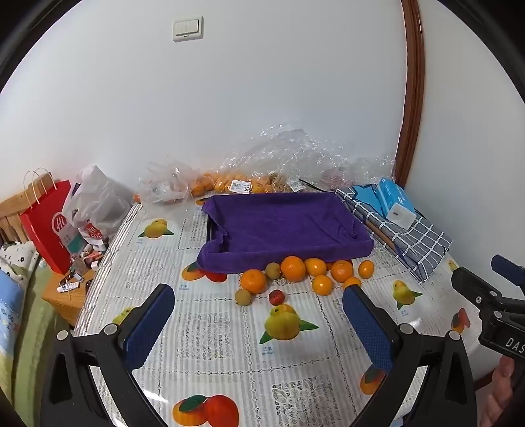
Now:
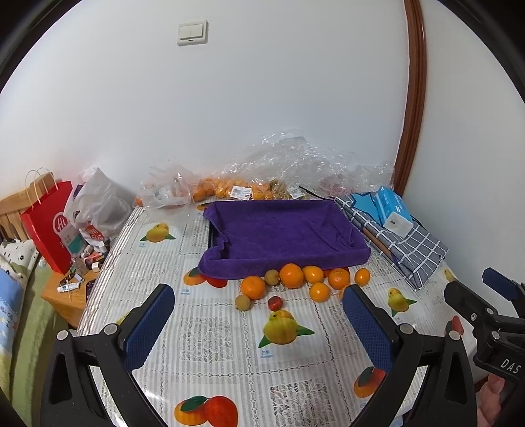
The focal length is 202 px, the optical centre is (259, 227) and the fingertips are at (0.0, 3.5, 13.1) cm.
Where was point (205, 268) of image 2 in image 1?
[204, 263]
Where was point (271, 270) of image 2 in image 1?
[272, 263]
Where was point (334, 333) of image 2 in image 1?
[339, 328]
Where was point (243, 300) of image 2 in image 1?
[243, 295]
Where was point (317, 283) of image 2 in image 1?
[320, 276]
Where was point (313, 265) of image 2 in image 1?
[315, 258]
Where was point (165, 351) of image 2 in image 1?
[163, 349]
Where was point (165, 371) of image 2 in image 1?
[163, 369]
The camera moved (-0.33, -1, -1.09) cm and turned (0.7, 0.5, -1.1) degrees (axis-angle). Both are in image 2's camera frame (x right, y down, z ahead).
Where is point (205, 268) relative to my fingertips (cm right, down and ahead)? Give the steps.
Match in image 1: (204, 263)
Lens distortion: small
Without the rotation = (204, 263) rotated by (-0.7, -0.5, 1.1) degrees = (201, 265)
Disparity in x = 201 - 205 = -4 px, too small to triangulate
Estimated depth ~ 35.0 cm
Right of the camera ~ -9.8 cm
Down from the camera ~ 7.4 cm
Offset = (right, down, depth) - fingertips = (-9.8, 7.4, 35.0) - (0.0, 3.5, 13.1) = (-9.8, 3.9, 21.9) cm
Between the fingers? no
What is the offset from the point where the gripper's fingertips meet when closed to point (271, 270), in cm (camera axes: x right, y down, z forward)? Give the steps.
Match in image 1: (272, 263)
Lens distortion: small
Without the rotation = (272, 263) rotated by (-0.7, -0.5, 1.1) degrees = (270, 266)
Disparity in y = 266 - 270 = -4 px, too small to triangulate
Estimated depth ~ 35.0 cm
Right of the camera = (x - centre x) * depth / focal length = (271 - 259) * 35.0 / 202 = 2.1 cm
Down from the camera = (y - centre y) * depth / focal length = (270 - 227) * 35.0 / 202 = 7.5 cm
Offset = (right, down, depth) - fingertips = (2.1, 7.5, 35.0) - (0.0, 3.5, 13.1) = (2.1, 4.0, 21.9) cm
Between the fingers? no
